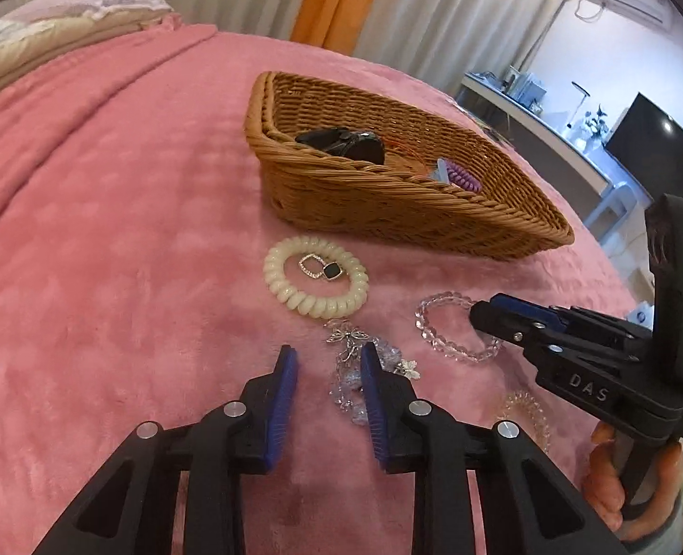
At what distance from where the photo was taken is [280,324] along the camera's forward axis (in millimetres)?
129

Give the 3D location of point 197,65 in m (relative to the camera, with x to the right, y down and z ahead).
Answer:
(-0.250, -0.378, 0.371)

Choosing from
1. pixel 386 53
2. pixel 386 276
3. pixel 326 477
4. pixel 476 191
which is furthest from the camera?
pixel 386 53

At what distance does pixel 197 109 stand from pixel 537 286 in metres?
0.388

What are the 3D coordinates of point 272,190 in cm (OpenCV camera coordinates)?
(-3.9, -5.0, 16.0)

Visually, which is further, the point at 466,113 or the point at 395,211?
the point at 466,113

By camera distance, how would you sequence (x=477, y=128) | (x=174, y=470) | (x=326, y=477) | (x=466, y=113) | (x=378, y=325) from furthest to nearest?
1. (x=466, y=113)
2. (x=477, y=128)
3. (x=378, y=325)
4. (x=326, y=477)
5. (x=174, y=470)

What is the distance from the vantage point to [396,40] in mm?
1462

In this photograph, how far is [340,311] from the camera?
5.56 inches

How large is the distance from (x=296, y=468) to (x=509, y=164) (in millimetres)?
354

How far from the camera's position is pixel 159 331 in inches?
4.11

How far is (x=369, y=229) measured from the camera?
0.182 meters

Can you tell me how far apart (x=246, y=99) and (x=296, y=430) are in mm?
352

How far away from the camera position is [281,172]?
12.9 centimetres

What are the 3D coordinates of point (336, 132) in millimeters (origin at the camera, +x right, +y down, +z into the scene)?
(-3, -98, 182)

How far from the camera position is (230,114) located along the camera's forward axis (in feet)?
0.838

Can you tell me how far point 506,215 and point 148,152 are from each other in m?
0.258

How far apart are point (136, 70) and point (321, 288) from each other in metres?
0.449

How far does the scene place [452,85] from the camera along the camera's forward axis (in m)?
1.759

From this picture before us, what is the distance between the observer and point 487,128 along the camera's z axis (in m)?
0.843

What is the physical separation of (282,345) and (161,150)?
0.183 m

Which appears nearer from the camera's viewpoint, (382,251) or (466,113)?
(382,251)

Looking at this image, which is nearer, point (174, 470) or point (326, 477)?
point (174, 470)
